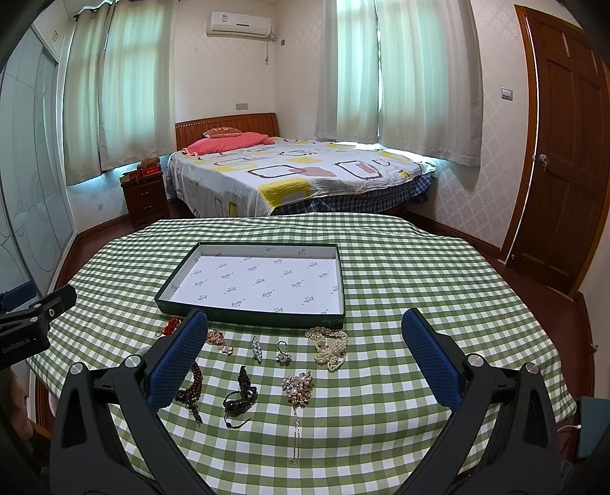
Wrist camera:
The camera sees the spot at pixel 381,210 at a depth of 1.305m.
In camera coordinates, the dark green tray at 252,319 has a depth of 0.344m.
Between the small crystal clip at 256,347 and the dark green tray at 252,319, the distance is 0.049m.
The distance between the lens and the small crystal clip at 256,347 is 0.310m.
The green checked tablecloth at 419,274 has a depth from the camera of 0.463m.
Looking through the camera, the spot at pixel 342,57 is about 1.636m away.
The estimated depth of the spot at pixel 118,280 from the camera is 0.441m.
